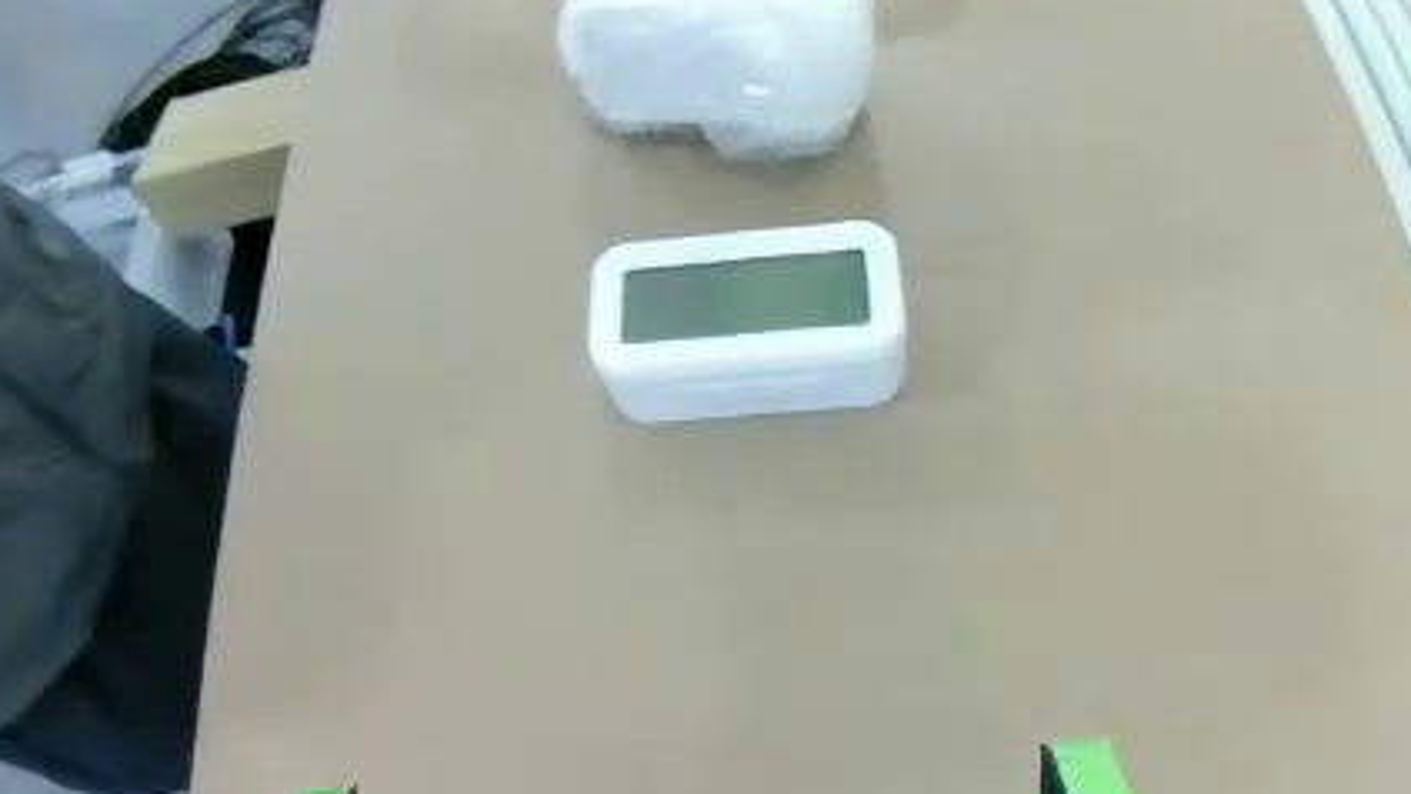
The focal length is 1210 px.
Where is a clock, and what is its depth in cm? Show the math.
Location: (748, 325)
Edges: (592, 339), (901, 310)
Size in pixels = √((901 − 592)² + (339 − 310)²) = 310 px
Physical size ≈ 13.3 cm
Depth = focal length × physical size / size in pixels = 1210 × 13.3 / 310 = 51.9 cm
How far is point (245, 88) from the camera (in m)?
1.717
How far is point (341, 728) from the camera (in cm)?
51.2
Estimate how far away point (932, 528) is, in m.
0.509
